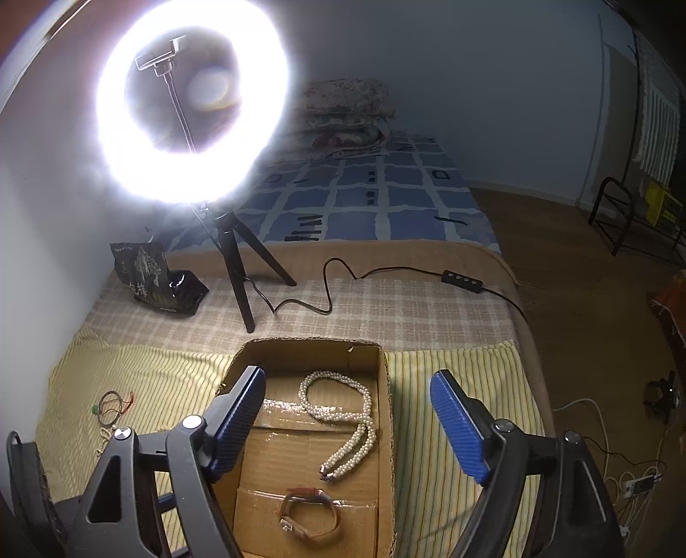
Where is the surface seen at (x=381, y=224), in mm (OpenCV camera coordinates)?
(83, -168, 579)

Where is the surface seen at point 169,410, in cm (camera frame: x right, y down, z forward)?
(-25.4, 16.2, 29.5)

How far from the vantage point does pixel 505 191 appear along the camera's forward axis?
138.2 cm

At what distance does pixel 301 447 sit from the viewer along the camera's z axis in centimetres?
25.9

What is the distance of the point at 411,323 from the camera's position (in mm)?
367

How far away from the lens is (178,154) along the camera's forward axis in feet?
0.776

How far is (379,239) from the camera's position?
534mm

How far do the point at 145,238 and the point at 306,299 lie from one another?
2.236 feet

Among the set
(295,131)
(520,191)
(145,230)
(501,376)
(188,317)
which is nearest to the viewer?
(501,376)

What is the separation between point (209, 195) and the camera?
0.287 meters

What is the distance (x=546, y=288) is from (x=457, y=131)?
0.983m

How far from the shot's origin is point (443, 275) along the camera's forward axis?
42.2 cm

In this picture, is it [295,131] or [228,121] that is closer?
[228,121]

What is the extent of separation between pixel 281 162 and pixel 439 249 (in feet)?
2.660

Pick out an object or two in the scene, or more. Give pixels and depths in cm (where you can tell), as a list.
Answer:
- ring light (193, 99)
- bed (386, 300): 40.1 cm
- wooden floor (578, 279)
- dark snack bag (150, 274): 38.1 cm

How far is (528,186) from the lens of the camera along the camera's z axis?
131.3 cm

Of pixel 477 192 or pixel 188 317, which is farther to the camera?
pixel 477 192

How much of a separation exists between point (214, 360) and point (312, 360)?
0.156 m
